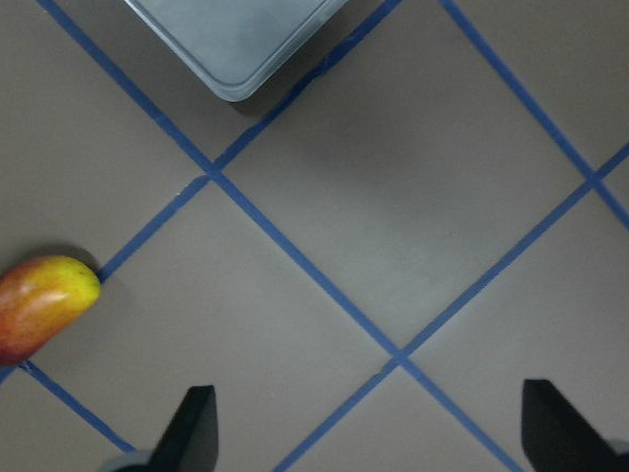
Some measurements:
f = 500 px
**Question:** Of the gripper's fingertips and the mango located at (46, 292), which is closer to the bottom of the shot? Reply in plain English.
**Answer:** The gripper's fingertips are nearer the bottom of the shot than the mango located at (46, 292).

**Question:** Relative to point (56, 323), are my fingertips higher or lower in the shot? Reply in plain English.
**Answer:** In the shot, the fingertips appear lower than point (56, 323).

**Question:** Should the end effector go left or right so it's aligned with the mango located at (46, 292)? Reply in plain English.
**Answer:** Hmm, left.

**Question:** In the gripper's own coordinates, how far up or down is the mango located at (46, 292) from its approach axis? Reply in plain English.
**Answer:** Go 2.8 centimeters down.

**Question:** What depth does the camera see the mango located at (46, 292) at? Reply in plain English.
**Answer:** 38.5 centimeters, roughly.

